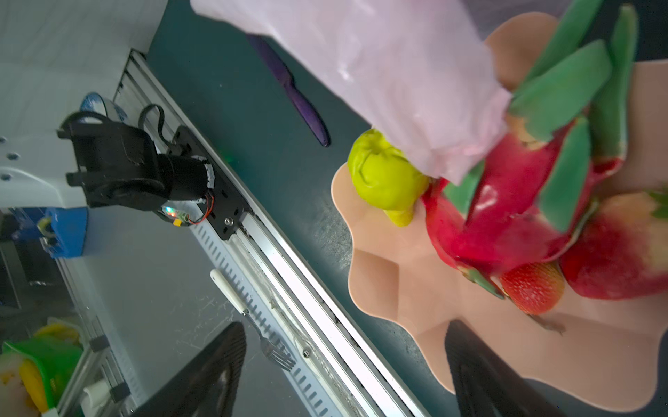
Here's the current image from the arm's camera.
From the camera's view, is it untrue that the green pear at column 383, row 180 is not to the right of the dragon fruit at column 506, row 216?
no

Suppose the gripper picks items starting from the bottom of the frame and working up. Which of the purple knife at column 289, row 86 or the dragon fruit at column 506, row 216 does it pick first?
the dragon fruit

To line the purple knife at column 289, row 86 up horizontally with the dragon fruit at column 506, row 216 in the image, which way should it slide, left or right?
right

